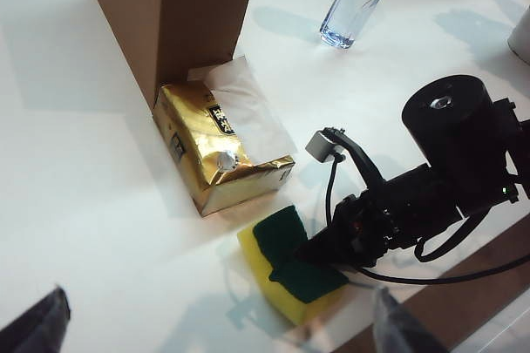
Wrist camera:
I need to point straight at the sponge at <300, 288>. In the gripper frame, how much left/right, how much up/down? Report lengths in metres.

Right: 0.046 m / down: 0.214 m.

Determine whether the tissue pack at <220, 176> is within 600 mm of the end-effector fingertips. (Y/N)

Y.

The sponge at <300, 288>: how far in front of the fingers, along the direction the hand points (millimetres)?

192 mm.

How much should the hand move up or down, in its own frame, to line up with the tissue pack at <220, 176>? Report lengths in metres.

Down: 0.126 m.

